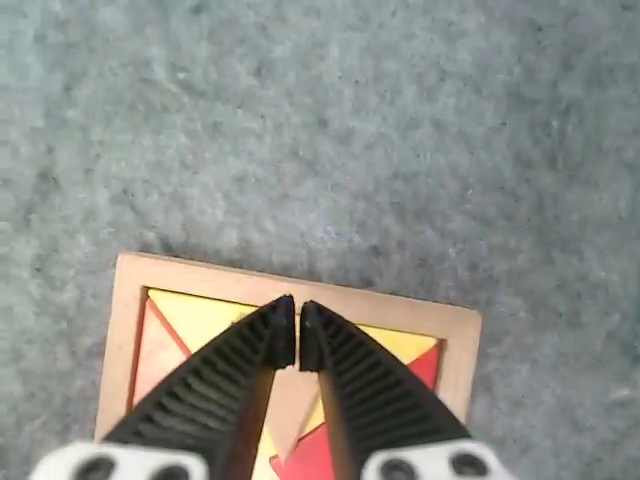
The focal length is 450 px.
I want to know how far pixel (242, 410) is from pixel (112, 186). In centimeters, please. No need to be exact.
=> Somewhere around 11 centimeters.
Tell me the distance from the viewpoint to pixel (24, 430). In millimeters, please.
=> Roughly 178 millimeters from the viewpoint.
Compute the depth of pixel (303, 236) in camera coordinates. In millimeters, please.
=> Depth: 159 millimeters.
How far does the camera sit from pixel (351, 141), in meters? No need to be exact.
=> Roughly 0.16 meters from the viewpoint.
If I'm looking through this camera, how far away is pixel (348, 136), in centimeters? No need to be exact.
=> The depth is 16 centimeters.
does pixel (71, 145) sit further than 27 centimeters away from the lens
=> no
